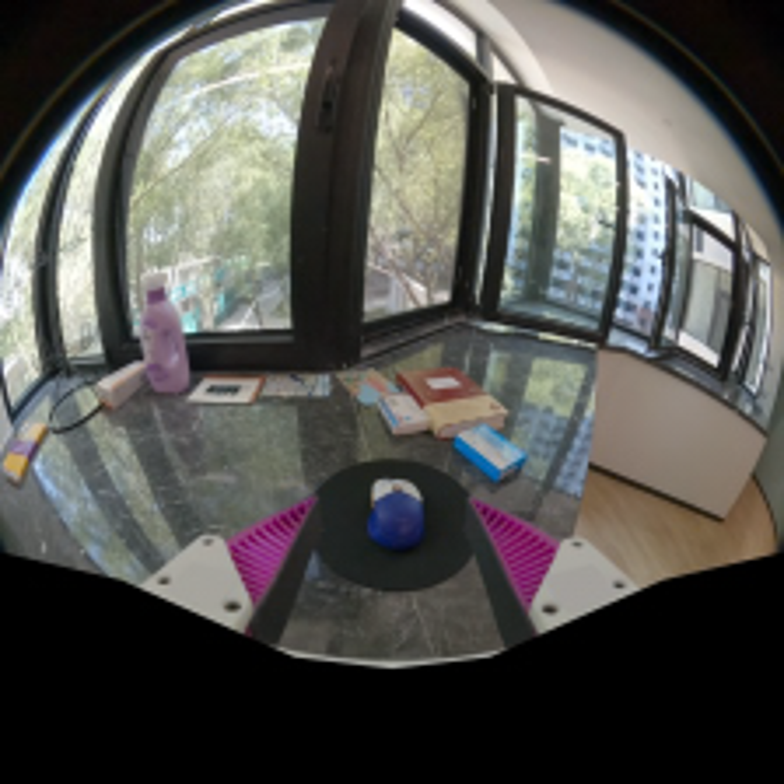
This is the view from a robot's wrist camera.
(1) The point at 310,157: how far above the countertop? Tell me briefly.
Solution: Relative to the countertop, the height of the point at 310,157 is 48.6 cm.
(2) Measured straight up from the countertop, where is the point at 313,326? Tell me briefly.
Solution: Measured up from the countertop, the point at 313,326 is at 11.6 cm.
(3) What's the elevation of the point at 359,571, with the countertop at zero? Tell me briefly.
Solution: The point at 359,571 is 0.0 cm above the countertop.
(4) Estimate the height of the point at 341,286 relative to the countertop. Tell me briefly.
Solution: The point at 341,286 is 20.5 cm above the countertop.
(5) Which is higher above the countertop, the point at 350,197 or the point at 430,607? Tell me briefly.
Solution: Of the point at 350,197 and the point at 430,607, the point at 350,197 is higher.
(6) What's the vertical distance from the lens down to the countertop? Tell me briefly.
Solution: The lens's height over the countertop is 31.4 cm.
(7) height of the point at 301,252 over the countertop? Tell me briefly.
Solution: The point at 301,252 is 28.1 cm above the countertop.
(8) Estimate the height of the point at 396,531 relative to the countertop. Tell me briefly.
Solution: Measured up from the countertop, the point at 396,531 is at 3.4 cm.
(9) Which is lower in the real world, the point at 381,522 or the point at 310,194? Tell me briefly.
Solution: Of the point at 381,522 and the point at 310,194, the point at 381,522 is lower.
